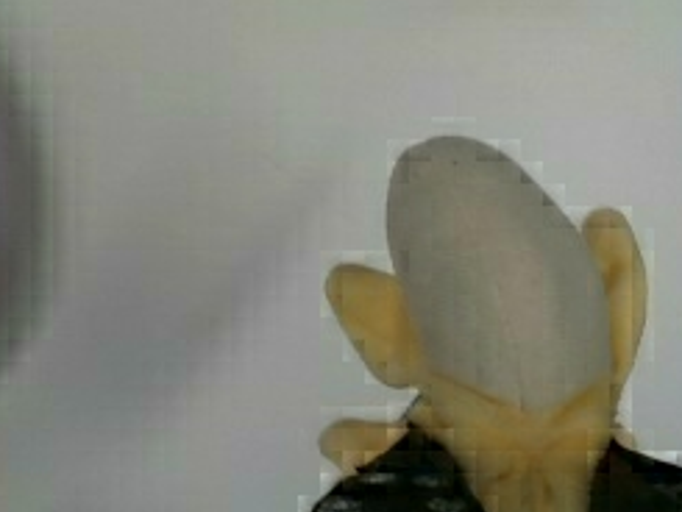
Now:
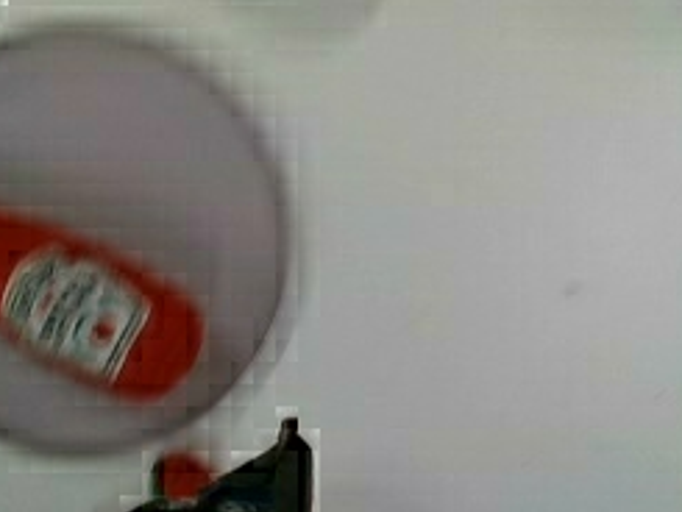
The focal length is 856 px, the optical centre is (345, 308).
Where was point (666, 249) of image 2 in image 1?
out of view
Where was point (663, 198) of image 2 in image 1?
out of view
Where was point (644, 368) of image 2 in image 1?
out of view
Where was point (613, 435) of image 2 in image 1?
out of view
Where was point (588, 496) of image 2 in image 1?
out of view
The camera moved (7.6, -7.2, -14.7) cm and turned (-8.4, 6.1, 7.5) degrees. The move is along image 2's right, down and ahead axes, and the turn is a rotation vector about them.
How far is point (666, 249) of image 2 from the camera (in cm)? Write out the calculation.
In image 1: out of view, so can't triangulate
Estimated depth ≈ 51.6 cm
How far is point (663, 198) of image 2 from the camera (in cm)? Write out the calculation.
In image 1: out of view, so can't triangulate
Estimated depth ≈ 51.5 cm
